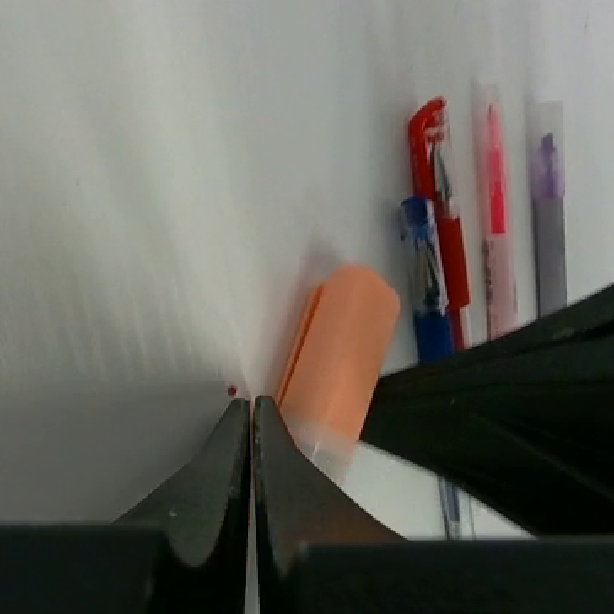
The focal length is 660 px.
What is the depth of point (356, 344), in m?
0.160
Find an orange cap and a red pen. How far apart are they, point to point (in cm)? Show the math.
Orange cap: pixel (351, 314), depth ≈ 16.0 cm
Red pen: pixel (430, 132), depth ≈ 20.2 cm
Gap across the image ≈ 6.4 cm
Depth gap = 20.2 - 16.0 = 4.2 cm
Total distance = √(gap across the image² + depth gap²) = √(6.4² + 4.2²) = 7.7 cm
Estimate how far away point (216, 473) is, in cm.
10.0
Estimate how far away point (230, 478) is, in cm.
9.8
